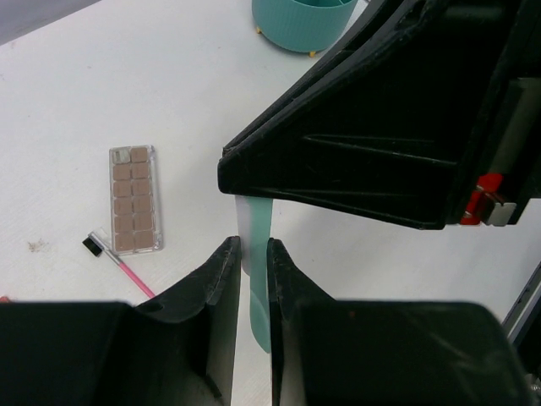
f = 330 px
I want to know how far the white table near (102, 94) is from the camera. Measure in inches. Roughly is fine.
17 inches
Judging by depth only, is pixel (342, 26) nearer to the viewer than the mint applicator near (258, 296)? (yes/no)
No
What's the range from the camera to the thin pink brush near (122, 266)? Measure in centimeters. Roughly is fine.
35 centimeters
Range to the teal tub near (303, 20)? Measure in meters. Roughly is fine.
0.42 meters
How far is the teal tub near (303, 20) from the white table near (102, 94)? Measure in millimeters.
276 millimeters
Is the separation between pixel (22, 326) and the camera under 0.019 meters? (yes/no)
No
